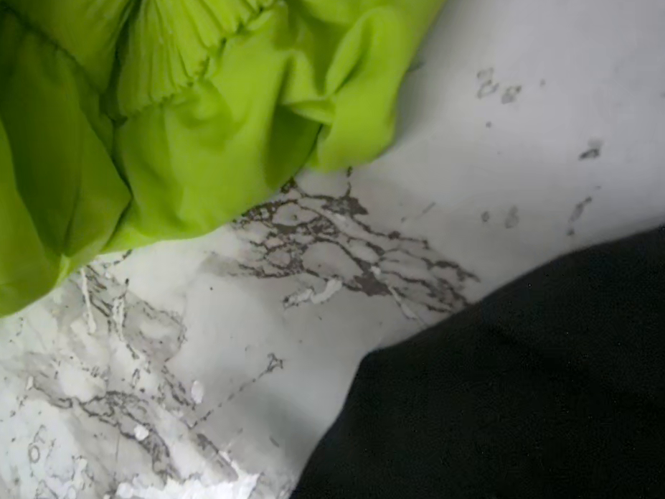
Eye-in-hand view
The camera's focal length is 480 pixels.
Input: Quick one: depth of pixel x=168, y=61?
[A] 0.233 metres [B] 0.060 metres [C] 0.030 metres [D] 0.118 metres
Output: D
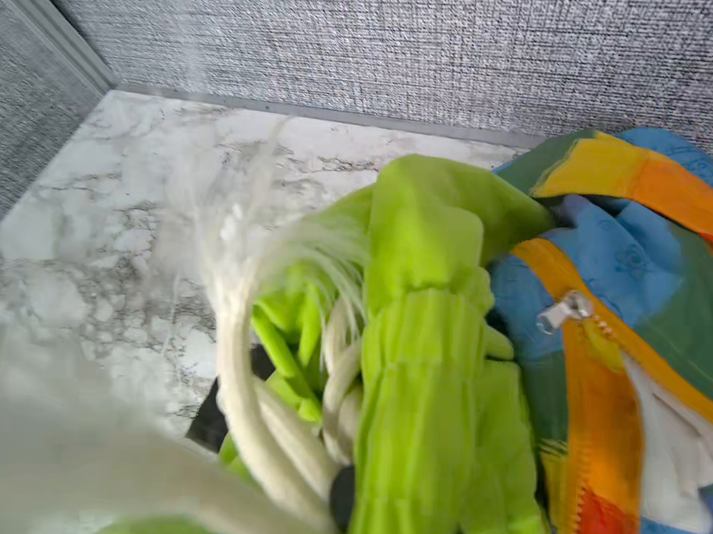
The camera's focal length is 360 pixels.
Input: Quick one: depth of pixel x=700, y=33?
[A] 0.291 metres [B] 0.512 metres [C] 0.165 metres
Output: A
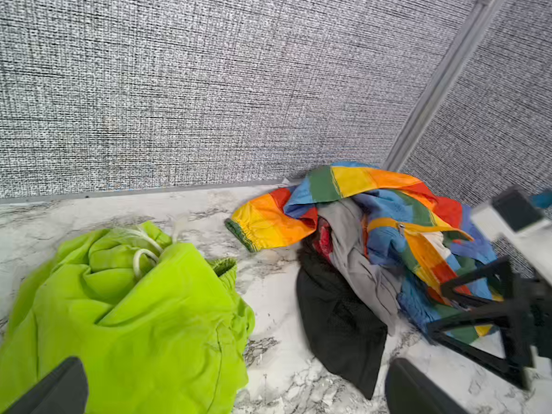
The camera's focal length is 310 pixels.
Input: Quick one: depth of pixel x=381, y=162?
[A] 2.328 metres [B] 0.966 metres [C] 3.613 metres [D] 1.500 metres
Output: B
